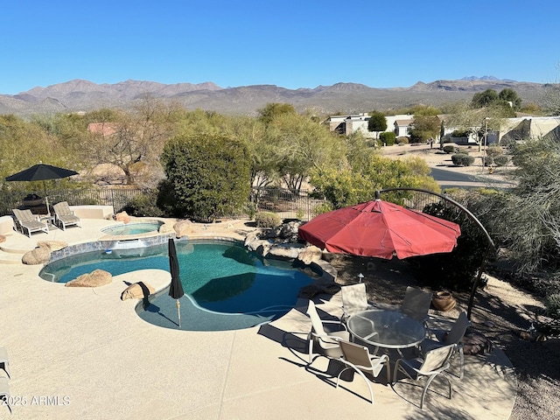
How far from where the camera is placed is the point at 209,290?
10758mm

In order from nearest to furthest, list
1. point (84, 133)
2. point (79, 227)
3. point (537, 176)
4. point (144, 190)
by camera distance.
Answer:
point (537, 176) < point (79, 227) < point (144, 190) < point (84, 133)

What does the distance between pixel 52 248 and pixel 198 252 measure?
489 centimetres

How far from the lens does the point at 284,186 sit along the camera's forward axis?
26.5 meters

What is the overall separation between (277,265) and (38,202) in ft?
38.7

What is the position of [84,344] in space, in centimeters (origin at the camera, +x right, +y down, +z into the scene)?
(-376, 258, 739)

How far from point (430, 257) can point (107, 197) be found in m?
18.2

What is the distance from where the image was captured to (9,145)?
20.5 metres

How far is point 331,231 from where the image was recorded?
22.5 ft

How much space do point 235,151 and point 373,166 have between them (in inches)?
256

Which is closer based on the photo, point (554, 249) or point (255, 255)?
point (554, 249)

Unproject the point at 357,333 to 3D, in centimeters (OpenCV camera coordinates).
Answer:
(131, 210, 651)

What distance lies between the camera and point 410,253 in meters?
6.13

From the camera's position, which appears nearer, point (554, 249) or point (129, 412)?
point (129, 412)

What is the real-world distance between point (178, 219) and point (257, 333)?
11630 mm

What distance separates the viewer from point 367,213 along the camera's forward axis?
7012mm

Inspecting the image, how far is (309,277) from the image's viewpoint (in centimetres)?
1140

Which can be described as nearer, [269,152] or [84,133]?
[269,152]

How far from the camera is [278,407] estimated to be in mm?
5414

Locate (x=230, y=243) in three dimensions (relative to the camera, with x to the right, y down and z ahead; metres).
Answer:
(-1.94, 1.32, 15.06)

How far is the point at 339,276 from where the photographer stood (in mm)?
10680

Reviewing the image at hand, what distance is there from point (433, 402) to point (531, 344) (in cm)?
289

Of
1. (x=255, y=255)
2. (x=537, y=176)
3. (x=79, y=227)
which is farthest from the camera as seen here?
(x=79, y=227)
